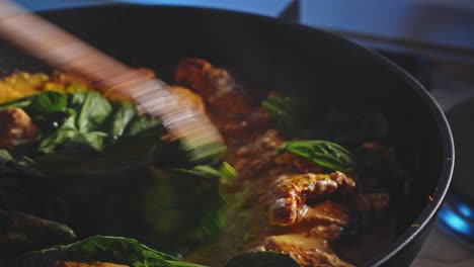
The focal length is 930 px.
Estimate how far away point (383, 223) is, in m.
0.541
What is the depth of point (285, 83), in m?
0.654
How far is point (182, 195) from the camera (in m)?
0.497
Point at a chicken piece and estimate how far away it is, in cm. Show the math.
Pixel: (298, 194)
Endpoints: (264, 208), (344, 175)
Size in the image = √((344 - 264)² + (208 - 175)²) = 87 px
Actual size ≈ 4.8 cm
Distance = focal length × actual size / size in the image = 930 × 4.8 / 87 = 51.3 cm
